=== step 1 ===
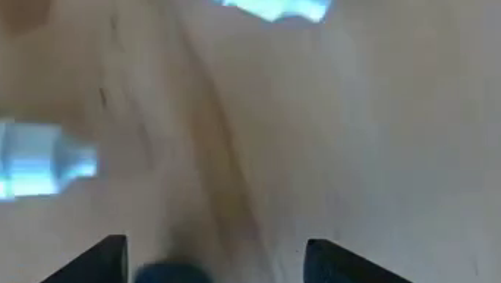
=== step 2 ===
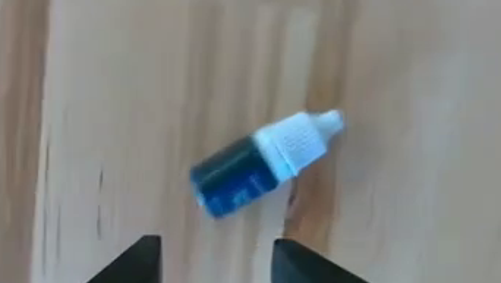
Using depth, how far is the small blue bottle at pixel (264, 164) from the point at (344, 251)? That's roughly 45 millimetres.
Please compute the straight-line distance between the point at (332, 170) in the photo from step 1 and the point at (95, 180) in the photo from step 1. 58 millimetres or so.
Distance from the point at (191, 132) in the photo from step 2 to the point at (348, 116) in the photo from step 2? ~51 millimetres
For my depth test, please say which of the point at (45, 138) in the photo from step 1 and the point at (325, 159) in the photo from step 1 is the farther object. My answer is the point at (325, 159) in the photo from step 1.
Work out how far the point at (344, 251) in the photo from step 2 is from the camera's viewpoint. Roughly 163 millimetres from the viewpoint.
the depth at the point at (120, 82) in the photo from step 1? 110 millimetres from the camera.
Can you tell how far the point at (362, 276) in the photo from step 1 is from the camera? Maybe 86 millimetres.
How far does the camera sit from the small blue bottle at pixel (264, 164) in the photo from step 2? I'd estimate 143 millimetres.
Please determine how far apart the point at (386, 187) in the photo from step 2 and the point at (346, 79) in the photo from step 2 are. 37 millimetres or so.
